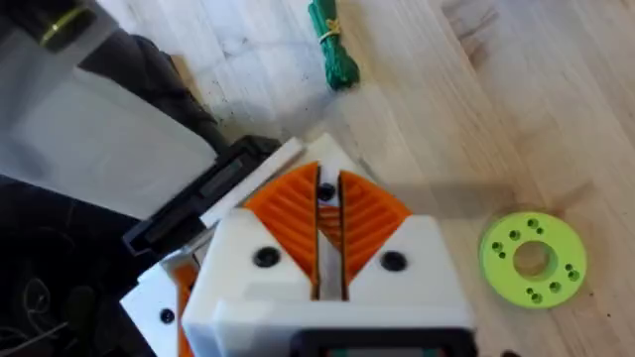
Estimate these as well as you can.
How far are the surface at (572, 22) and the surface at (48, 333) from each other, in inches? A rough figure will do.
roughly 71 in
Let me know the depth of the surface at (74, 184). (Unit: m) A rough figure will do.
About 0.17 m from the camera.
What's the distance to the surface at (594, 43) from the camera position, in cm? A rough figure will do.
Around 35 cm.
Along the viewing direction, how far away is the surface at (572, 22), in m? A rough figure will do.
Around 0.35 m.
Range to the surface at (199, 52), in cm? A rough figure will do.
Close to 42 cm.
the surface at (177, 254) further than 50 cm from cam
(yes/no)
No
